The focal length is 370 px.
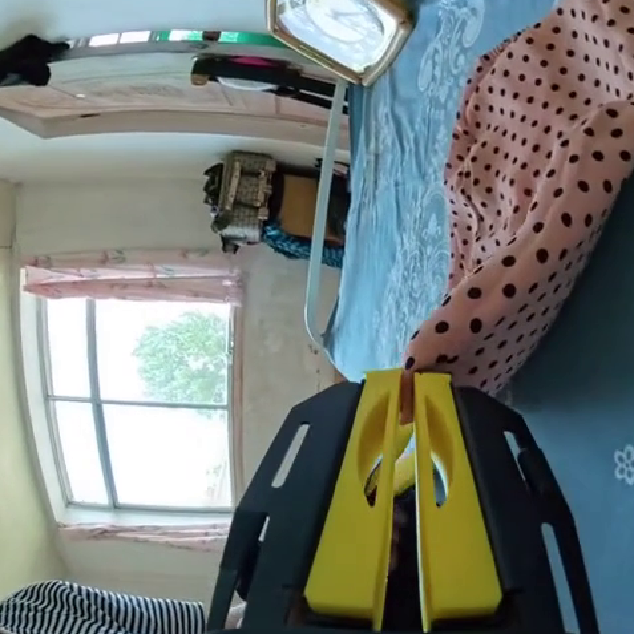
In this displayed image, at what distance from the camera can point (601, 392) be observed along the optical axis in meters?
0.24

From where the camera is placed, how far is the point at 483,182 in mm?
424

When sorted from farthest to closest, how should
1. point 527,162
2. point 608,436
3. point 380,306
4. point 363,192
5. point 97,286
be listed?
point 97,286 → point 363,192 → point 380,306 → point 527,162 → point 608,436

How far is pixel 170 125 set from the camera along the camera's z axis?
257.0 centimetres

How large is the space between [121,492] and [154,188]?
3.98 m

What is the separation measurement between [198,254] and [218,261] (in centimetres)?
23.3

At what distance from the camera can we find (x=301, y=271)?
4.16m

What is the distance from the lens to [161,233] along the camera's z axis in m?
3.95

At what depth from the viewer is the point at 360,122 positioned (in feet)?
4.54

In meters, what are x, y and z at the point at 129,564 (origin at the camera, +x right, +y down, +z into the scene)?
(-2.848, 3.233, 4.256)

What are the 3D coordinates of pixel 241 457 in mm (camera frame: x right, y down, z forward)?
(-1002, 1704, 4465)

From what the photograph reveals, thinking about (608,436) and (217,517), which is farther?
(217,517)

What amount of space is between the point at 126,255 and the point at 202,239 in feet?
2.87

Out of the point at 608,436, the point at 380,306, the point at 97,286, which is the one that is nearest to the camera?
the point at 608,436

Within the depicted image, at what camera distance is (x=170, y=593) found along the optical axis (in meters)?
4.16

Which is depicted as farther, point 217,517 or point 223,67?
point 217,517

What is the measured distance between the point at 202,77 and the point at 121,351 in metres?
3.67

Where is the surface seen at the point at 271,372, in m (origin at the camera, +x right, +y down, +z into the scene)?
(-0.533, 0.625, 4.320)

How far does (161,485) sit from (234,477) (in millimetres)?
1157

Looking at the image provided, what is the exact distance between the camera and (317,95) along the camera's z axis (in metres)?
1.56

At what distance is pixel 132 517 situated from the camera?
4559mm

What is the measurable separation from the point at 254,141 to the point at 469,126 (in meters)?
2.65

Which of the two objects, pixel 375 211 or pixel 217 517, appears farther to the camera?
pixel 217 517
